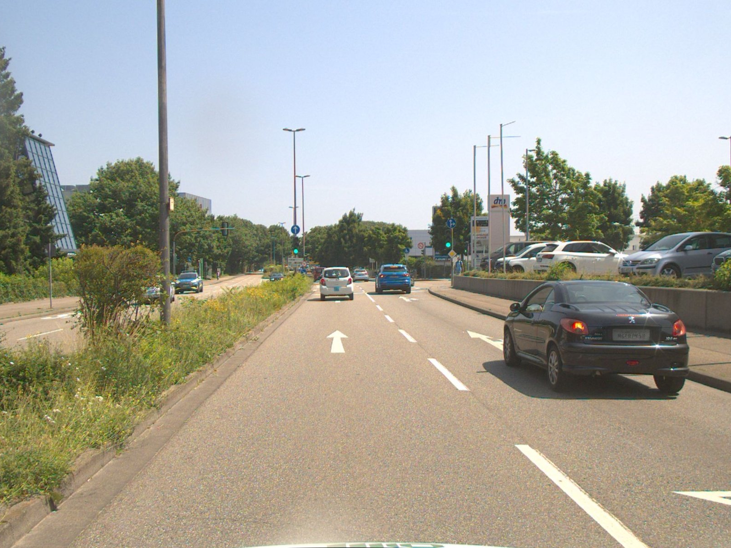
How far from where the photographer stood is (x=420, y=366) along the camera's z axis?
1158cm

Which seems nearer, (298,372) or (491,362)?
(298,372)

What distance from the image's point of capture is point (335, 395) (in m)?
9.04

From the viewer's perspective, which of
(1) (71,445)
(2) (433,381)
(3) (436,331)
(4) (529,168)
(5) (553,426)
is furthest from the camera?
(4) (529,168)

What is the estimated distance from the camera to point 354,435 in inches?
268

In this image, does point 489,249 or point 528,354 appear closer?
point 528,354

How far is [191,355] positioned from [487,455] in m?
4.83

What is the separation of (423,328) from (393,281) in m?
21.6

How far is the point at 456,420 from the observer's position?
24.9ft

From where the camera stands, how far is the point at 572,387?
888 cm

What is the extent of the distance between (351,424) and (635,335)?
360cm

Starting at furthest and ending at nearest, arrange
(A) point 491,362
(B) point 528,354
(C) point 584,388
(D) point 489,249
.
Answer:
1. (D) point 489,249
2. (A) point 491,362
3. (B) point 528,354
4. (C) point 584,388

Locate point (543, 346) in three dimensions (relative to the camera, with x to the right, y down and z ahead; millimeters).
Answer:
(2465, 954, 10270)

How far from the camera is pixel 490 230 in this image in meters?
47.6

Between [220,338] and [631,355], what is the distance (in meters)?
6.34

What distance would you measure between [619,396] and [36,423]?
21.7 feet

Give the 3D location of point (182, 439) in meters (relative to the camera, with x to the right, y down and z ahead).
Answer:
(-1.64, 1.41, 6.56)

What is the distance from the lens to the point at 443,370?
1126 cm

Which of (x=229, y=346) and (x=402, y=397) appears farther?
(x=229, y=346)

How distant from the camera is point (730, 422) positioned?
773 cm

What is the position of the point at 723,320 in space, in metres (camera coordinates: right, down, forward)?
(7.40, 0.92, 15.47)

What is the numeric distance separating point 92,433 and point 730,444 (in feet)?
17.9

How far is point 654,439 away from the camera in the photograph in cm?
689
